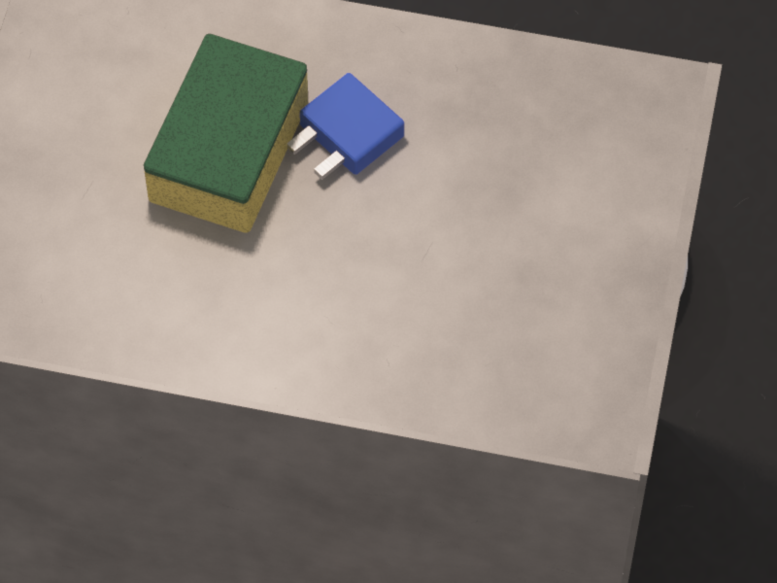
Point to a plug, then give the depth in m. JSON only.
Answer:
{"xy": [348, 126], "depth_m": 1.597}

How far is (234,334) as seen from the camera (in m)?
1.555

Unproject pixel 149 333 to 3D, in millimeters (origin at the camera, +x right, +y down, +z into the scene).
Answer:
(-127, 22, 1555)

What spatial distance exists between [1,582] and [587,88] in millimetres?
498

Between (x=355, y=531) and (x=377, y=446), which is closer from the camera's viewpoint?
(x=377, y=446)

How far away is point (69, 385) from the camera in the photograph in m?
1.555

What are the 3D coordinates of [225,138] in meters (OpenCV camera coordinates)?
(-0.087, -0.082, 1.568)

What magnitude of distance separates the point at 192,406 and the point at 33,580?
31.3 centimetres

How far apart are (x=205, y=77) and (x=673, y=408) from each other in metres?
0.567

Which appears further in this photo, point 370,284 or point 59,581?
point 59,581

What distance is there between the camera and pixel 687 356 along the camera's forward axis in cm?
204.8

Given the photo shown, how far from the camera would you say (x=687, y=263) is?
2.060 m

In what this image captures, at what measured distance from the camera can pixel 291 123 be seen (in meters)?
1.598

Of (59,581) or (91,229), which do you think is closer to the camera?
(91,229)

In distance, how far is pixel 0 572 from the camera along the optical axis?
1813 millimetres

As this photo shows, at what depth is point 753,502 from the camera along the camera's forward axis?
6.544 feet

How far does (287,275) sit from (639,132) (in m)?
0.212

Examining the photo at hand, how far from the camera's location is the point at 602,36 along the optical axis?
2.176 metres
